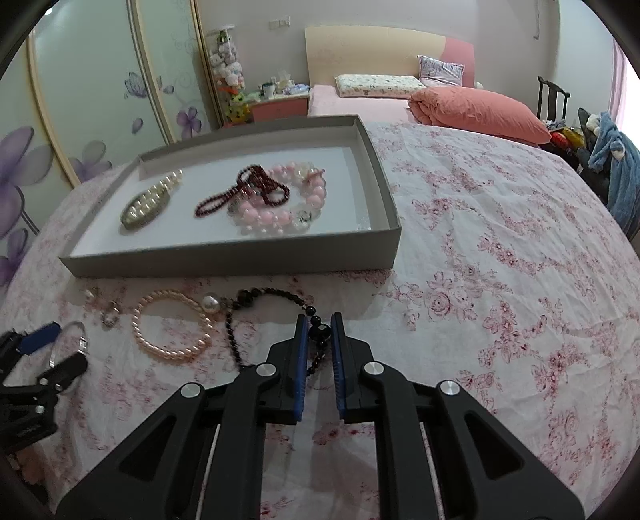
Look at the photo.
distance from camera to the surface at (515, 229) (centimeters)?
16.6 cm
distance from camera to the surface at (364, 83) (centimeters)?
139.4 cm
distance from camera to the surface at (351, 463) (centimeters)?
8.4 cm
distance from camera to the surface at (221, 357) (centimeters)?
12.3 cm
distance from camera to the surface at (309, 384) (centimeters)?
11.2 cm
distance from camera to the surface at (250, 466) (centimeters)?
4.1 cm
